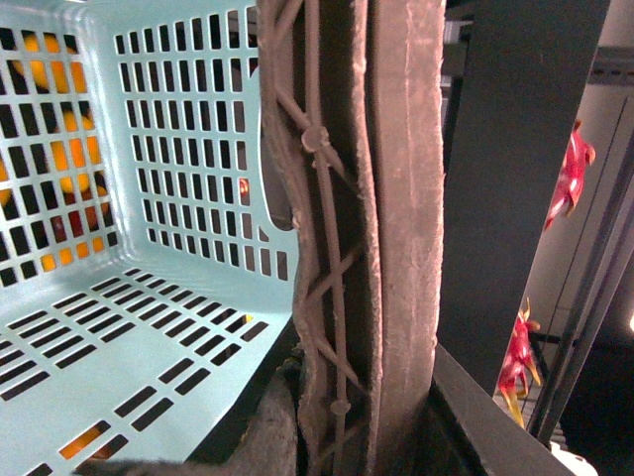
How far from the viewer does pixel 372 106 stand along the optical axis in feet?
0.230

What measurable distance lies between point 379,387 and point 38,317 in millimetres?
325

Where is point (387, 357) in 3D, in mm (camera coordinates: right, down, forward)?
(13, 21, 72)

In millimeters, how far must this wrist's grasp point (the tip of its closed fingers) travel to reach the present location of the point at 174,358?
212

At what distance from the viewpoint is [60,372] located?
0.839 feet

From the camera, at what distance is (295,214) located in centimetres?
7.3

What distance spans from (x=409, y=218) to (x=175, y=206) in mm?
310

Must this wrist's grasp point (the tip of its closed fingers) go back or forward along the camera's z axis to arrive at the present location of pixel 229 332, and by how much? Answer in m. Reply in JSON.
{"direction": "forward", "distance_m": 0.197}

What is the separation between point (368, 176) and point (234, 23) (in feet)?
0.834

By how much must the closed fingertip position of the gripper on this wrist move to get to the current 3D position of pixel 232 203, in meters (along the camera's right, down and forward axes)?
(-0.079, -0.050, 0.222)

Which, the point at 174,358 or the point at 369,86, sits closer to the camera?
the point at 369,86

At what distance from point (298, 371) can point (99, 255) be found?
0.342m

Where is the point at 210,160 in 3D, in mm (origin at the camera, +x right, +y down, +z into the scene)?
(-85, -67, 319)

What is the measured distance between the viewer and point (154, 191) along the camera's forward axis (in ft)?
1.156

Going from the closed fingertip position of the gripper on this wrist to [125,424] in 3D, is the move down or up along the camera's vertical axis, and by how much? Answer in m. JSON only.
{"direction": "down", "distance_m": 0.087}

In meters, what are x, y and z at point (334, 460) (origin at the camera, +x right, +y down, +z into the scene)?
(0.003, 0.041, 0.075)

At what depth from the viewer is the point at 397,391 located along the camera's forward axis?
0.073m

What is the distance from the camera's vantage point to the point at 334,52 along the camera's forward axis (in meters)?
0.069

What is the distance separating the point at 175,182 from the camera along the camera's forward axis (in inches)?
13.22

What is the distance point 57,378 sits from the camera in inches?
9.91

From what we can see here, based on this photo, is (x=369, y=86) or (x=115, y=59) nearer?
(x=369, y=86)

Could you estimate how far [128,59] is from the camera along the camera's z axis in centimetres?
31.1

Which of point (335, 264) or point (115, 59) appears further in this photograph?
point (115, 59)

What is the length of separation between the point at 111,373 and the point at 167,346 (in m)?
0.039
